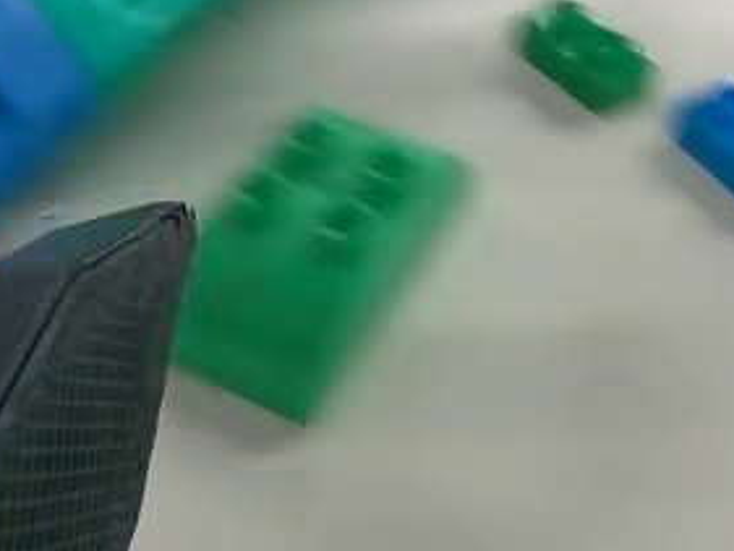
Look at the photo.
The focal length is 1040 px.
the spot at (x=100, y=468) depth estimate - 8.0 cm.
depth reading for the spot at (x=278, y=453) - 16.1 cm.
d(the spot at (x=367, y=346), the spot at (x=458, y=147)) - 5.8 cm.
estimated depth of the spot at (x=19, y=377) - 6.9 cm.
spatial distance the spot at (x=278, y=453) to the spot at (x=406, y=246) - 4.0 cm.
